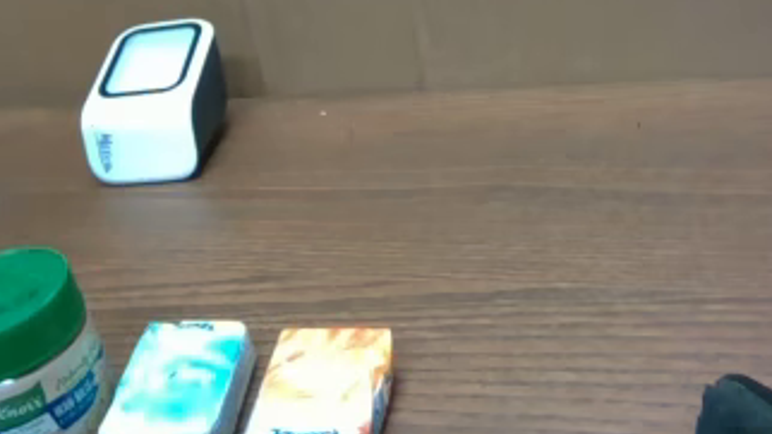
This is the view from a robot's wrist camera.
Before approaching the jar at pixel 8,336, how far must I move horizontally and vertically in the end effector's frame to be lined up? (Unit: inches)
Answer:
Move the gripper 5.0 in to the left and 5.2 in down.
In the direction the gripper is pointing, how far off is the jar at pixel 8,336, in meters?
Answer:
Looks like 0.171 m.
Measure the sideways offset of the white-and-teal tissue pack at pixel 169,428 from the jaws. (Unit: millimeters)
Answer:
Best guess: 68 mm to the left.
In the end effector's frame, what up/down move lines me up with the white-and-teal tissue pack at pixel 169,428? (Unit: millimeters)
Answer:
It's 177 mm down.
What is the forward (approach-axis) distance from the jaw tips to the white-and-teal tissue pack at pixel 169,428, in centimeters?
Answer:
About 17.0 cm along the axis.
